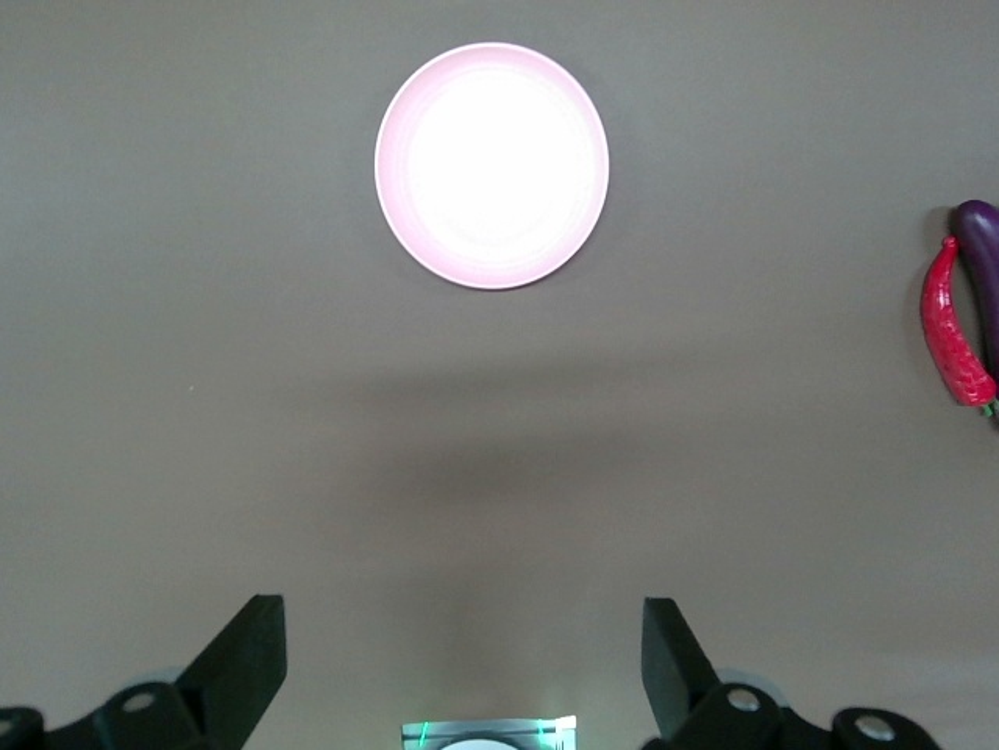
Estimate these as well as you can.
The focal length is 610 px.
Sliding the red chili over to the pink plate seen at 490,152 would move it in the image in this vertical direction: up.
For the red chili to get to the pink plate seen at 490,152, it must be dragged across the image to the left.
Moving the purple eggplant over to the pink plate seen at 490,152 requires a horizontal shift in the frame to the left.
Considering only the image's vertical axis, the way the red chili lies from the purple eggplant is down.
